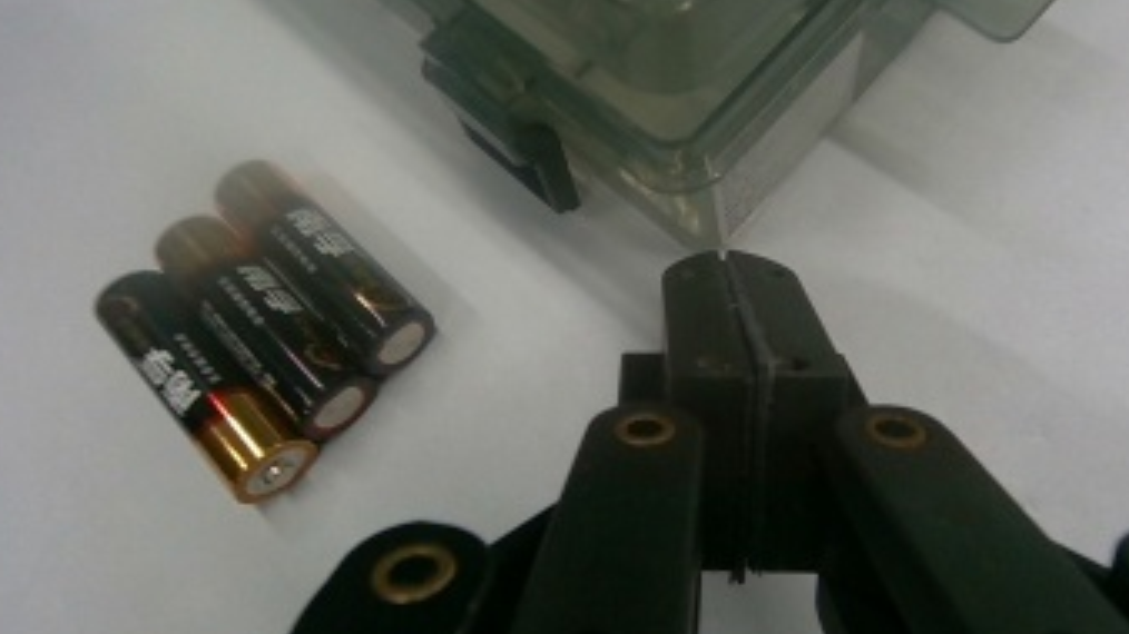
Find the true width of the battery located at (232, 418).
about 1.2 centimetres
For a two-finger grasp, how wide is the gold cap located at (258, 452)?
about 1.7 centimetres
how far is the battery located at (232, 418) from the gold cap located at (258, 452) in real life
about 0.8 centimetres
